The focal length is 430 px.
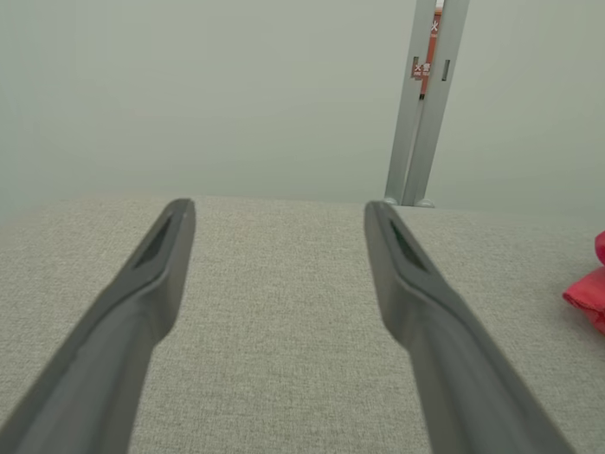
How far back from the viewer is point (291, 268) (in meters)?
0.37

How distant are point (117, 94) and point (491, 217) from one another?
61.6 centimetres

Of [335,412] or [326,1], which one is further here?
[326,1]

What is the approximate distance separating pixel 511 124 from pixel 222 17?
1.728ft

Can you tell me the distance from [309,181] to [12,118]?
1.851 feet

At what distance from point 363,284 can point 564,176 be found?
2.102 ft

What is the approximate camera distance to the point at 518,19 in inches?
26.27

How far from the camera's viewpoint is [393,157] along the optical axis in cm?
78.0

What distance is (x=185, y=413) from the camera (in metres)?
0.25

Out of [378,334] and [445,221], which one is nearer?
[378,334]

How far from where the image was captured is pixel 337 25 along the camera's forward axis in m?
0.66

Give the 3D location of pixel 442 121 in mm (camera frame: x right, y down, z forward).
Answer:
(244, -185, 749)

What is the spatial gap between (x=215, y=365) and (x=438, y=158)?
2.062 feet

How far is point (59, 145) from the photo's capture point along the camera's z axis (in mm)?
741

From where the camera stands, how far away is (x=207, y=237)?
1.327 feet

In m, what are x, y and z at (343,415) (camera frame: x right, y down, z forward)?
(0.023, 0.109, 0.255)

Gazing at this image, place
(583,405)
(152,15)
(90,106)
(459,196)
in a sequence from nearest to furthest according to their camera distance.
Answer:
(583,405) < (152,15) < (90,106) < (459,196)

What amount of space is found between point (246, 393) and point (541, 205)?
763 millimetres

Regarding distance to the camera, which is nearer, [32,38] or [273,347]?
[273,347]

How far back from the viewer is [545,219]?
0.51 meters

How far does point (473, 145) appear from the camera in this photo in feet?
2.53

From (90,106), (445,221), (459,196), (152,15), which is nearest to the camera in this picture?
(445,221)

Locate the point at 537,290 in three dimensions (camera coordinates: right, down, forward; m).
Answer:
(0.193, 0.052, 0.368)
